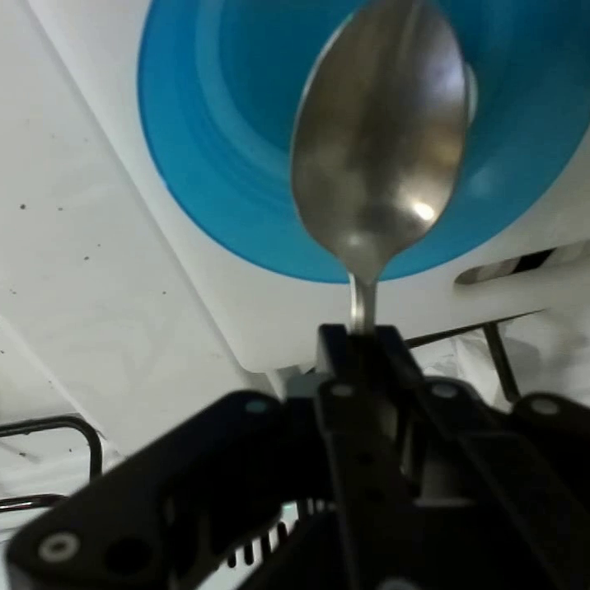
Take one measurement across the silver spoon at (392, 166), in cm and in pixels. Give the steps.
Physical span ≈ 4.2 cm
Edges: (292, 142), (454, 182)
Apparent span = √((454 - 292)² + (182 - 142)²) = 167 px
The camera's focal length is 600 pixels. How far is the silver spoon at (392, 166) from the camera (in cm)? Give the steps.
Depth = focal length × physical span / apparent span = 600 × 4.2 / 167 = 15.1 cm
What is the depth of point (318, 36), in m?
0.196
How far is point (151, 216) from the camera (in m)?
0.250
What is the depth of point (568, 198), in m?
0.226
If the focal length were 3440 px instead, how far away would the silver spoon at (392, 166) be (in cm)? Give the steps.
Depth = focal length × physical span / apparent span = 3440 × 4.2 / 167 = 86.5 cm
